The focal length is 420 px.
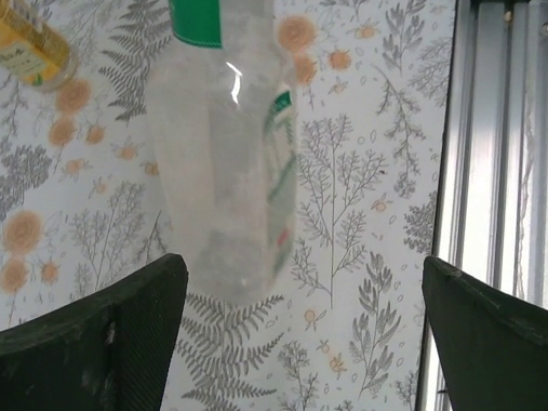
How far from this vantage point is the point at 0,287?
1.344 feet

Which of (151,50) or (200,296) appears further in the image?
(151,50)

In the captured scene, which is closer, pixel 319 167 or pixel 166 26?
pixel 319 167

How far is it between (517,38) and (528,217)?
16.5 cm

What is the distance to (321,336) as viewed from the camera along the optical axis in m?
0.335

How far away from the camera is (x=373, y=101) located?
1.240 feet

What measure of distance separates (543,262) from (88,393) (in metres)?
0.333

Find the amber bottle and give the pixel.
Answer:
(11, 21)

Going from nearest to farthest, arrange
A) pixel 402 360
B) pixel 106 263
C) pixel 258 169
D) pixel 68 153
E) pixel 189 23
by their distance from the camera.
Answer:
pixel 189 23, pixel 258 169, pixel 402 360, pixel 106 263, pixel 68 153

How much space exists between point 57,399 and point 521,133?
0.374m

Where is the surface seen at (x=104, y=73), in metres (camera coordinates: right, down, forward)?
(-0.176, -0.138, 0.451)

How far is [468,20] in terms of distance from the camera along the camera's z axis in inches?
14.94

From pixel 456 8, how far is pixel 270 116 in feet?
1.018

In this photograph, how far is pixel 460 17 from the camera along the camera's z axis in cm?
38.2

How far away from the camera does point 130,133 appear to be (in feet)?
1.392

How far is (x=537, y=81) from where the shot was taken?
1.149 ft

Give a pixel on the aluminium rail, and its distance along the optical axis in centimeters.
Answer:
(508,113), 34.9 centimeters

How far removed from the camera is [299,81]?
39.9 centimetres

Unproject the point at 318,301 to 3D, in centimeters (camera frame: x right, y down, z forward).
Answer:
(3.6, 7.8, 34.3)
